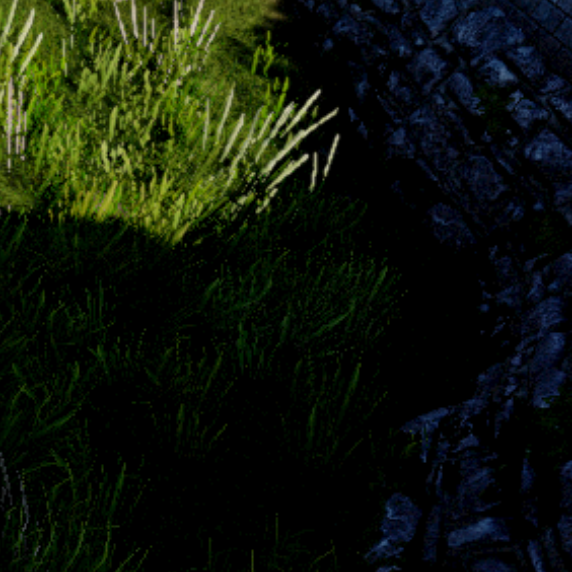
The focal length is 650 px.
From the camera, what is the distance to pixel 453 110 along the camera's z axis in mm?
6420

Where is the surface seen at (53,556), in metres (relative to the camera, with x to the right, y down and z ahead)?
(-1.06, 1.22, 2.85)

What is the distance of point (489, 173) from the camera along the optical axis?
6.07m

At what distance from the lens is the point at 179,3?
7.92m

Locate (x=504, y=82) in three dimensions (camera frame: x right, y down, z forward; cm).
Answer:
(185, -183, 613)

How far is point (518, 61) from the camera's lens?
6.20 meters

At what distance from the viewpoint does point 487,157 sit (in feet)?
20.1

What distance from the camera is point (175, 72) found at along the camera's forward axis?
7433 mm

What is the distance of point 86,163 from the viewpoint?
5.41 metres

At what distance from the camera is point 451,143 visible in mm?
6442

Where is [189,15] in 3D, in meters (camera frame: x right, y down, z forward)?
(-1.30, -3.56, 8.20)

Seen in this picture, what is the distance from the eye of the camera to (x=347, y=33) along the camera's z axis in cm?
762

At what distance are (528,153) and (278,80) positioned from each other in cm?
321
